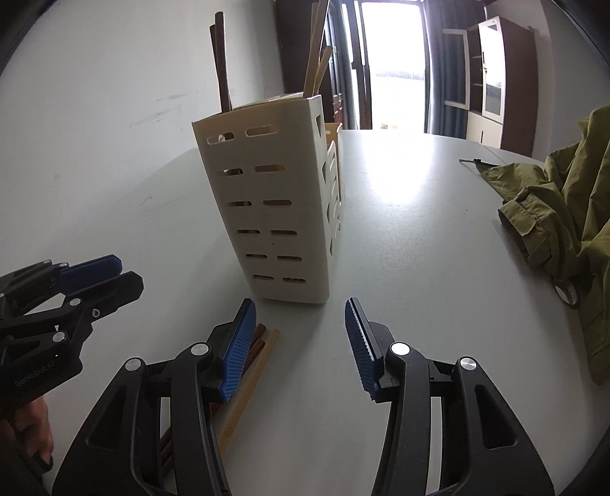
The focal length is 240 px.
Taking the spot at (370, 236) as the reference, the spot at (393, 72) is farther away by 1951 mm.
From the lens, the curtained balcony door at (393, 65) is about 2152 mm away.
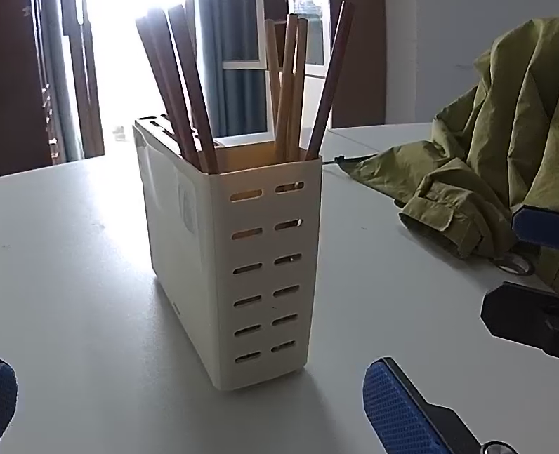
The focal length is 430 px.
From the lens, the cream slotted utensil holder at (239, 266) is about 250 mm away.
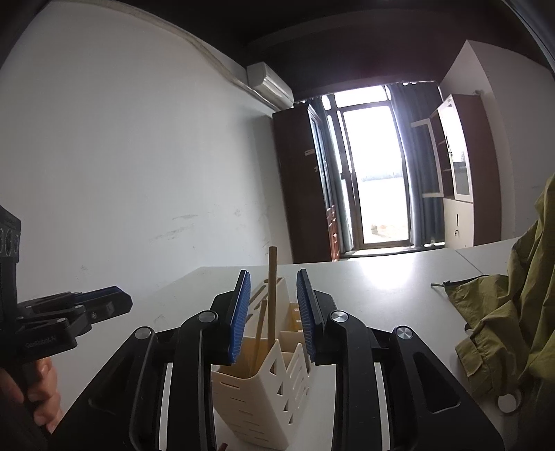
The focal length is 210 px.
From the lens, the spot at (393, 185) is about 2790 mm away.
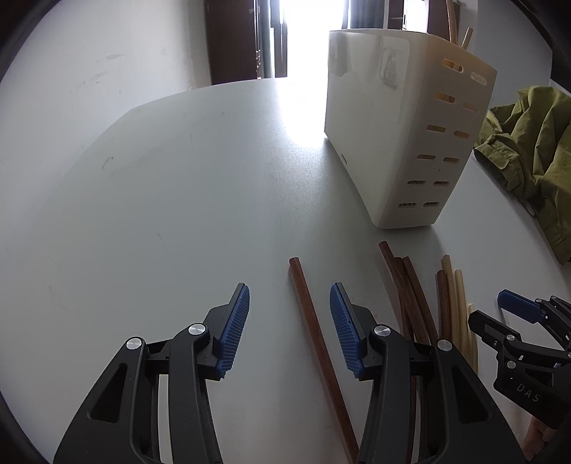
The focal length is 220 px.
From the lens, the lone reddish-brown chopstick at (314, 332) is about 133 mm away.
